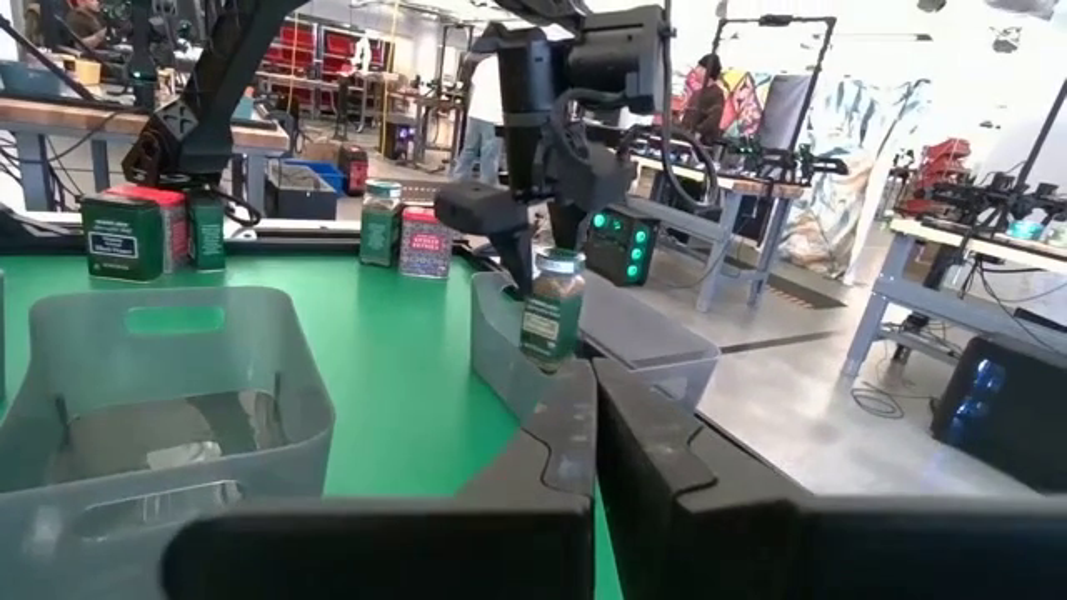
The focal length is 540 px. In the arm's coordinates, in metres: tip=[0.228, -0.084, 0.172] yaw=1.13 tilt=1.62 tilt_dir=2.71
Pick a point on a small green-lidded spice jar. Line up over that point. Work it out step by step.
Small green-lidded spice jar: pixel (552, 304)
Spot straight below the gripper: below the picture
Error right in the picture ≈ 0.026 m
Error up in the picture ≈ 0.365 m
Picture right, in the arm's axes = (cos(yaw), sin(yaw)) = (cos(1.13), sin(1.13)) = (0.427, 0.904)
Picture up, in the arm's axes = (-sin(yaw), cos(yaw)) = (-0.904, 0.427)
Move = error right * picture right + error up * picture up = 0.026 * (0.427, 0.904) + 0.365 * (-0.904, 0.427) = (-0.319, 0.179) m
Target = tip + move = (0.228, -0.084) + (-0.319, 0.179) = (-0.091, 0.095) m
Distance to move = sqrt((-0.319)^2 + 0.179^2) = 0.366 m
Lined up before the move (within 0.02 m)? 0.366 >= 0.02, so no
